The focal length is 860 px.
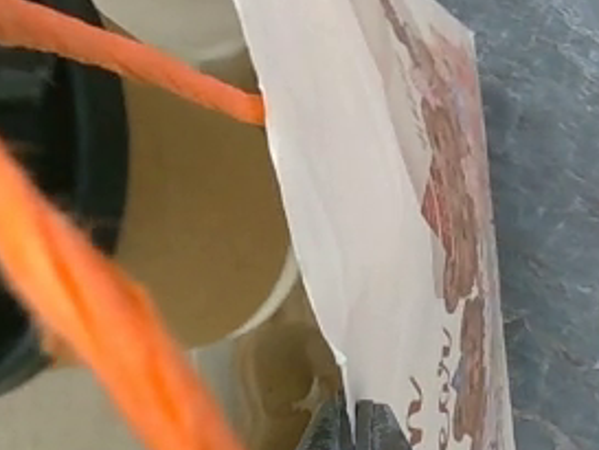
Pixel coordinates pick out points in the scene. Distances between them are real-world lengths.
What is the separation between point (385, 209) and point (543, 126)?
0.955 ft

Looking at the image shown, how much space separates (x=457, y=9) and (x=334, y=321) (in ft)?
1.133

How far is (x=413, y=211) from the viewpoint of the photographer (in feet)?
0.592

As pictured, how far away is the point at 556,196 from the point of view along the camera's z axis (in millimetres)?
424

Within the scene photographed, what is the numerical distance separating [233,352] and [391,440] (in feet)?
0.849

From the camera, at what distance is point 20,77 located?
14.1cm

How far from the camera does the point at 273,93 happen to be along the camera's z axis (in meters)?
0.130

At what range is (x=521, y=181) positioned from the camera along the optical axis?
1.400 feet

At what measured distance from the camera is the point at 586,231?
42.0 centimetres

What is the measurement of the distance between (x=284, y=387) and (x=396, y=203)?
0.215 meters

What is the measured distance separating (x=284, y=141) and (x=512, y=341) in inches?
12.38

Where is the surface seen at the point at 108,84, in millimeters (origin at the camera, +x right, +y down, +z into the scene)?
(-32, -23, 149)

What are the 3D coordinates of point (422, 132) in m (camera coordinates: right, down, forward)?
(0.029, -0.021, 0.203)

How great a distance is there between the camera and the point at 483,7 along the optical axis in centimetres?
44.1

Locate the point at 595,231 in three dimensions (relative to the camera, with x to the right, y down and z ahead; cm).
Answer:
(14.8, 0.3, 42.0)

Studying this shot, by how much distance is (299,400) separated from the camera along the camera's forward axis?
1.220ft

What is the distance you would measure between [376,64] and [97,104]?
0.205 ft

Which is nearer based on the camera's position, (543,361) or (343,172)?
(343,172)

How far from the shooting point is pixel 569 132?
428 mm
